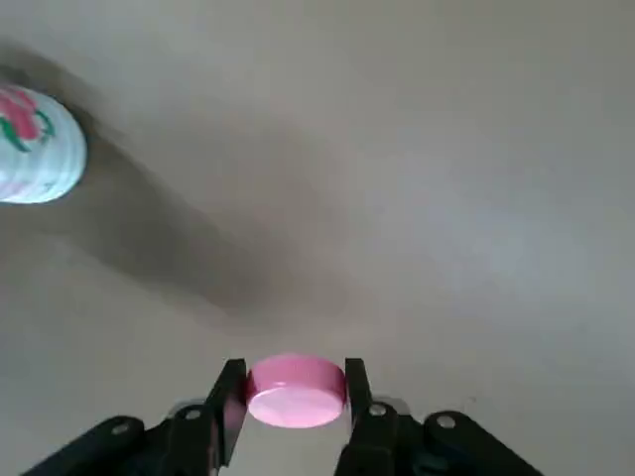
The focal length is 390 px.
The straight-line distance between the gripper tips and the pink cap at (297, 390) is 18 millimetres.
